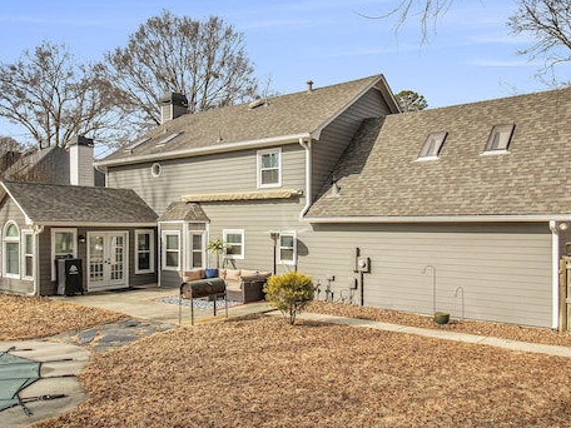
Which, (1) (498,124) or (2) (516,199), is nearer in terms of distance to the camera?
(2) (516,199)

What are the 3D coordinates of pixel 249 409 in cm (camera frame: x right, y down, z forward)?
(-44, 247, 638)

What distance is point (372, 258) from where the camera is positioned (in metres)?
13.9

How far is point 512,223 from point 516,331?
2422 mm

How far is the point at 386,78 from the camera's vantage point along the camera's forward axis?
18.4 meters

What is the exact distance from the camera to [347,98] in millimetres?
17236

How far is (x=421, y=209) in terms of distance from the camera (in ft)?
41.7

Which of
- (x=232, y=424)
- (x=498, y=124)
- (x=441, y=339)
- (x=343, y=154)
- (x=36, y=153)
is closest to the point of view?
(x=232, y=424)

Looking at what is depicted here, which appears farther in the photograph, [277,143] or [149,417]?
[277,143]

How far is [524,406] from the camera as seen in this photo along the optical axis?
629cm

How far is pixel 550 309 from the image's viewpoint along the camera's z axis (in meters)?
10.8

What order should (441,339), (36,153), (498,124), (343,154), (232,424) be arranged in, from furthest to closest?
1. (36,153)
2. (343,154)
3. (498,124)
4. (441,339)
5. (232,424)

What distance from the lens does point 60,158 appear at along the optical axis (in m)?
33.0

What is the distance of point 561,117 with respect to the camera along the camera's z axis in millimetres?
12925

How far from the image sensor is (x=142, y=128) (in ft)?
115

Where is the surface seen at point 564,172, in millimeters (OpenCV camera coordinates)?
(6520, -982, 11381)

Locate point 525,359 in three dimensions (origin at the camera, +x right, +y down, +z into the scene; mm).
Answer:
(4198, 2551, 8618)

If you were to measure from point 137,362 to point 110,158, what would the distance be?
590 inches

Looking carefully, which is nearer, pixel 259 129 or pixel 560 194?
pixel 560 194

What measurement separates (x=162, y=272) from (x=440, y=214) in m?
10.9

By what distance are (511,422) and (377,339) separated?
4511 millimetres

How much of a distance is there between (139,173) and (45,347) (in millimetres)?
11977

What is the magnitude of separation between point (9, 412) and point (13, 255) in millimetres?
12893
